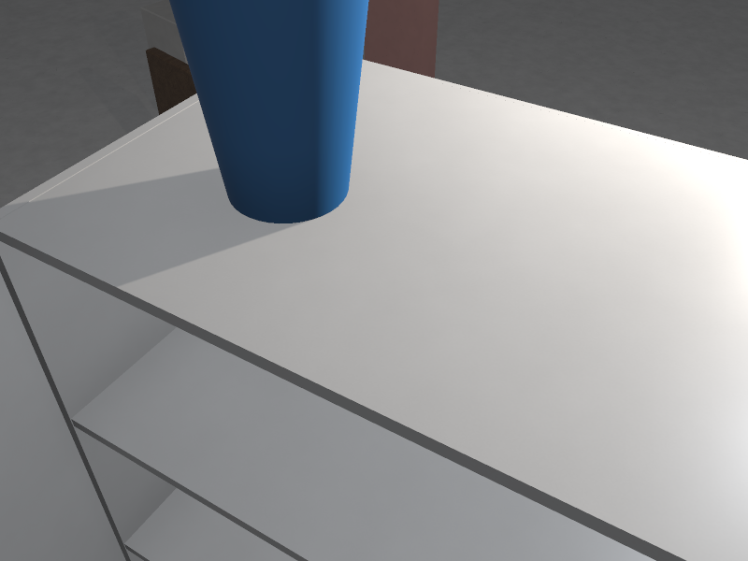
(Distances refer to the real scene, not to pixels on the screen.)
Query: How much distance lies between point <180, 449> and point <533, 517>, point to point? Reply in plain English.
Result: Just about 19cm.
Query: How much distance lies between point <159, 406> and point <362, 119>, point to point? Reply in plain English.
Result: Just about 20cm.
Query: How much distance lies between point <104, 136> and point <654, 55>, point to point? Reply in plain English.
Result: Just about 231cm.
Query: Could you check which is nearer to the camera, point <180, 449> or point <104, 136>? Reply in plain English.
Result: The nearer one is point <180, 449>.
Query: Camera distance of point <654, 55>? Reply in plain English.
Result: Around 321cm.
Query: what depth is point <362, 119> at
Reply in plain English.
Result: Looks like 39cm.
